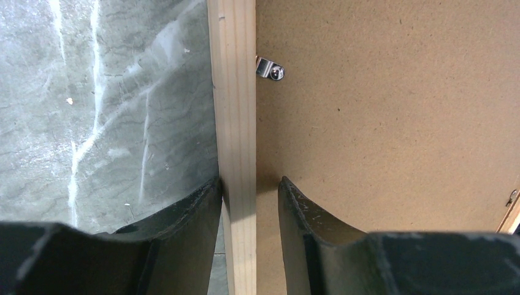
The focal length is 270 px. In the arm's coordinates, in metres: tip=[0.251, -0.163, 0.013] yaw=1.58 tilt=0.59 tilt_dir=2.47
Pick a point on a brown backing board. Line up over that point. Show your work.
Brown backing board: at (389, 128)
Where the gripper would land: (248, 180)
Error right in the picture ~ 0.102 m
Error up in the picture ~ 0.016 m
Picture right, in the arm's axes = (cos(yaw), sin(yaw)) = (cos(1.58), sin(1.58)) = (-0.009, 1.000)
Picture up, in the arm's axes = (-sin(yaw), cos(yaw)) = (-1.000, -0.009)
Move = error right * picture right + error up * picture up = 0.102 * (-0.009, 1.000) + 0.016 * (-1.000, -0.009) = (-0.017, 0.102) m
Target = tip + move = (0.251, -0.163) + (-0.017, 0.102) = (0.234, -0.061) m
Distance to move = sqrt((-0.017)**2 + 0.102**2) = 0.103 m
Lined up before moving (within 0.02 m)? 0.103 >= 0.02, so no
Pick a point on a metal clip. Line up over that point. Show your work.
Metal clip: at (270, 70)
Where the gripper would land: (248, 180)
Error right in the picture ~ 0.014 m
Error up in the picture ~ 0.059 m
Picture right, in the arm's axes = (cos(yaw), sin(yaw)) = (cos(1.58), sin(1.58)) = (-0.009, 1.000)
Picture up, in the arm's axes = (-sin(yaw), cos(yaw)) = (-1.000, -0.009)
Move = error right * picture right + error up * picture up = 0.014 * (-0.009, 1.000) + 0.059 * (-1.000, -0.009) = (-0.059, 0.013) m
Target = tip + move = (0.251, -0.163) + (-0.059, 0.013) = (0.192, -0.150) m
Distance to move = sqrt((-0.059)**2 + 0.013**2) = 0.060 m
Lined up before moving (within 0.02 m)? 0.060 >= 0.02, so no
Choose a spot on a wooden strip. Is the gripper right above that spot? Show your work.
Wooden strip: at (232, 18)
Where the gripper would land: (248, 180)
Error right in the picture ~ -0.008 m
Error up in the picture ~ 0.082 m
Picture right, in the arm's axes = (cos(yaw), sin(yaw)) = (cos(1.58), sin(1.58)) = (-0.009, 1.000)
Picture up, in the arm's axes = (-sin(yaw), cos(yaw)) = (-1.000, -0.009)
Move = error right * picture right + error up * picture up = -0.008 * (-0.009, 1.000) + 0.082 * (-1.000, -0.009) = (-0.082, -0.009) m
Target = tip + move = (0.251, -0.163) + (-0.082, -0.009) = (0.169, -0.172) m
Distance to move = sqrt((-0.082)**2 + (-0.009)**2) = 0.082 m
Lined up (within 0.02 m)? 0.082 >= 0.02, so no
